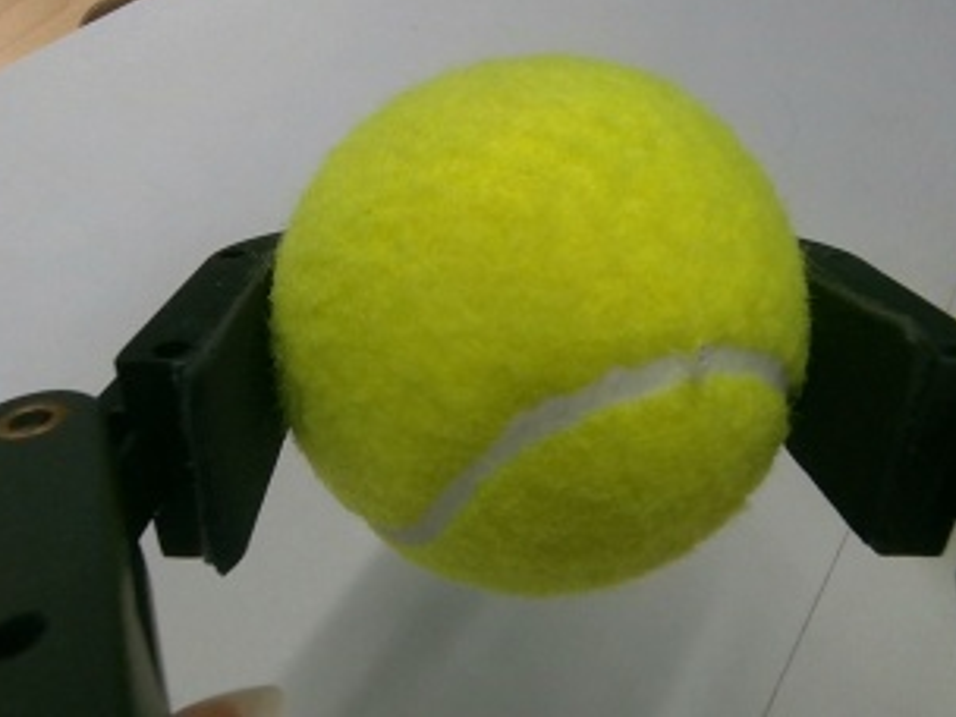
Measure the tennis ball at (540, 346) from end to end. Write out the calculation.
True size: about 6.3 cm
Edge pixels: (540, 58), (540, 592)
Size in the image = 592 - 58 = 534 px
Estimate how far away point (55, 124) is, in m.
0.225
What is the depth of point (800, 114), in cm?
25.8
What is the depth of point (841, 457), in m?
0.090
